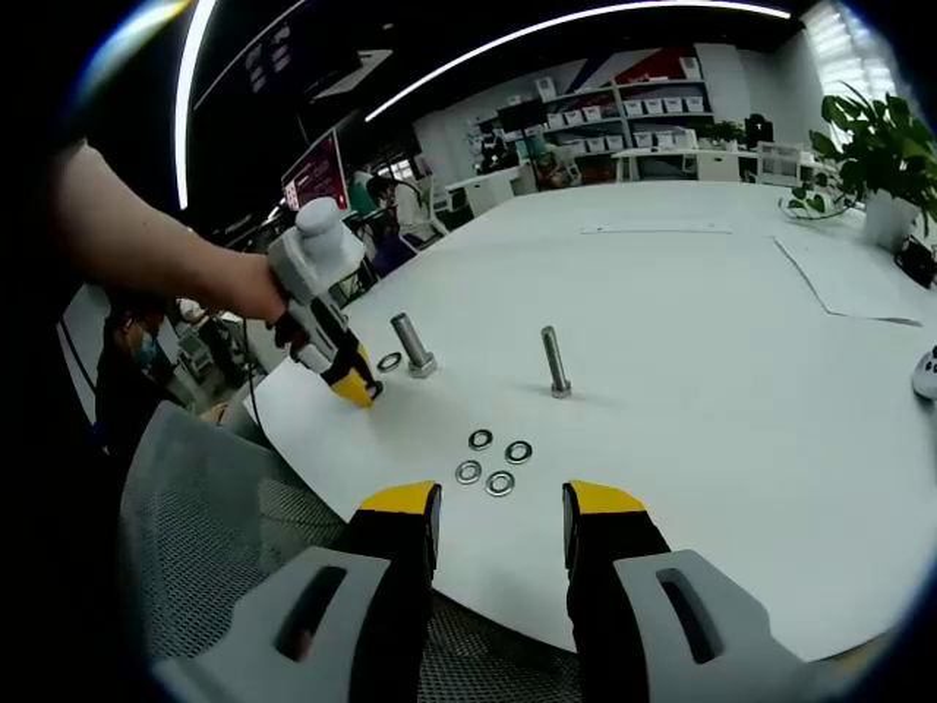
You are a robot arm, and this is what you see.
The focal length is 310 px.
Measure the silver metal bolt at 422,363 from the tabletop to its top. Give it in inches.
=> 2.6 in.
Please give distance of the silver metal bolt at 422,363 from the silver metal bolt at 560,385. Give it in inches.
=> 5.9 in.
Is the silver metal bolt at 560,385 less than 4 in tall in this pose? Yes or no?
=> Yes.
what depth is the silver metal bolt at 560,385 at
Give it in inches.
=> 9.3 in.
